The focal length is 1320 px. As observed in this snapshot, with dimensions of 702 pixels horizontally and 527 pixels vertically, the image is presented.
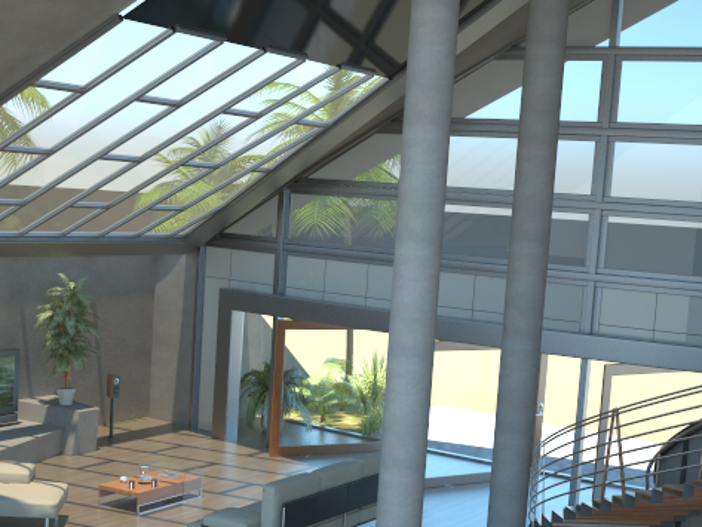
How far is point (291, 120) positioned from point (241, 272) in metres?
3.98

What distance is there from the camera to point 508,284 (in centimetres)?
1264

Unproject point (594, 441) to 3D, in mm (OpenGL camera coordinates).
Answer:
(4004, -2927, -21465)

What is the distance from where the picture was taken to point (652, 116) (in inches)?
629

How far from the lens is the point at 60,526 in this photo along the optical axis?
46.7ft

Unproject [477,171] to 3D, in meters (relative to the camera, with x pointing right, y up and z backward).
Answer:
(1.64, 1.18, -17.21)

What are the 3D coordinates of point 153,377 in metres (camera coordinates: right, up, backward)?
(-3.18, -1.84, -21.12)

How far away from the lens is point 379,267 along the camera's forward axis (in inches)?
713

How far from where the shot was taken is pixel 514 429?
12590 mm

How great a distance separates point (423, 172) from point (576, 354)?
640 cm

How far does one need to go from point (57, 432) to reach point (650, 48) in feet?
30.2

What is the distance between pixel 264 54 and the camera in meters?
13.9

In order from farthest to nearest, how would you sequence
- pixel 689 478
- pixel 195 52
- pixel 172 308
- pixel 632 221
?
pixel 172 308 > pixel 632 221 > pixel 195 52 > pixel 689 478

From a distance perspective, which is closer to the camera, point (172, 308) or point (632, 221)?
point (632, 221)

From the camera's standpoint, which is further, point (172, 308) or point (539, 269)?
point (172, 308)

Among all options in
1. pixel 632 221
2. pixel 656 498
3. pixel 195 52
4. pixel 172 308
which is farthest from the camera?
pixel 172 308

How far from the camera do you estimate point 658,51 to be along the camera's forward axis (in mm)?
15878

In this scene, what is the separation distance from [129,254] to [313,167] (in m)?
2.97

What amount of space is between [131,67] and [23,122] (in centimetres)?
128

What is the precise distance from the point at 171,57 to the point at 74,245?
5.25m

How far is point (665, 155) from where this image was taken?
52.2 feet

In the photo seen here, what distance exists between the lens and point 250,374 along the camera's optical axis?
20.7 m

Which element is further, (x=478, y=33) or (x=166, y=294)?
(x=166, y=294)
